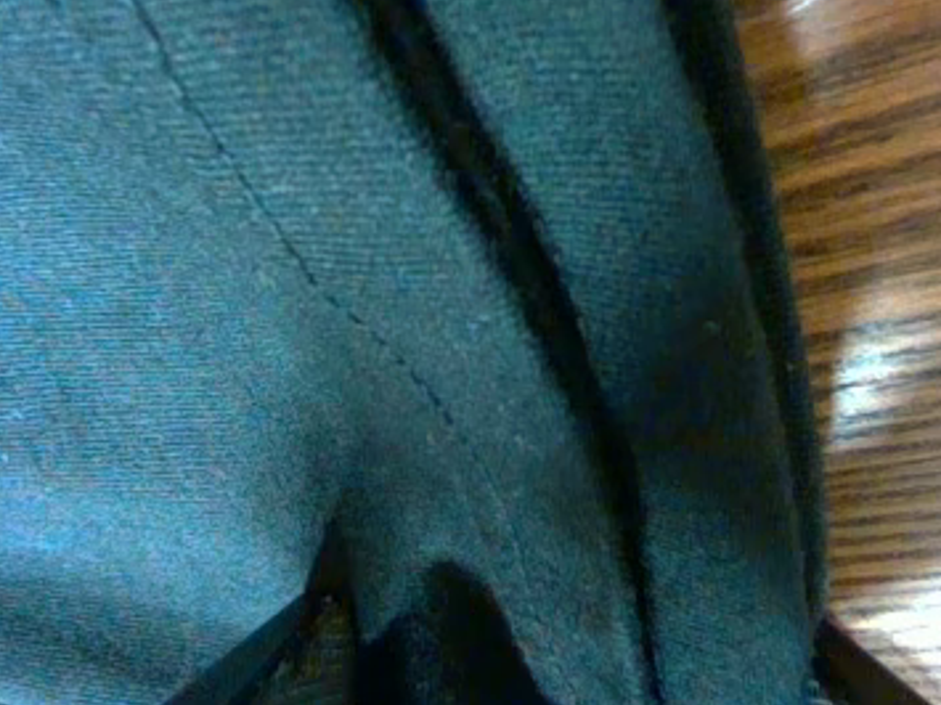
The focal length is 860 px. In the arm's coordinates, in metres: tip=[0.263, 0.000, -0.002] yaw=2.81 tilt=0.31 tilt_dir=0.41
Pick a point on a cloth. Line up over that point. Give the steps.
Cloth: at (120, 340)
Going straight down, the gripper lands at: (544, 640)
Error right in the picture ≈ -0.046 m
Error up in the picture ≈ 0.031 m
Picture right, in the arm's axes = (cos(yaw), sin(yaw)) = (cos(2.81), sin(2.81)) = (-0.946, 0.326)
Picture up, in the arm's axes = (-sin(yaw), cos(yaw)) = (-0.326, -0.946)
Move = error right * picture right + error up * picture up = -0.046 * (-0.946, 0.326) + 0.031 * (-0.326, -0.946) = (0.033, -0.044) m
Target = tip + move = (0.263, 0.000) + (0.033, -0.044) = (0.296, -0.044) m
Length of the move = sqrt(0.033^2 + (-0.044)^2) = 0.055 m
Lined up to begin with (within 0.02 m)? 0.055 >= 0.02, so no
